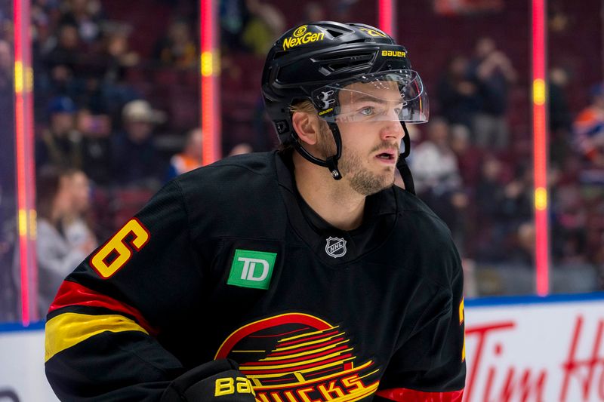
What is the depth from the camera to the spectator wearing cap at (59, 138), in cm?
798.4
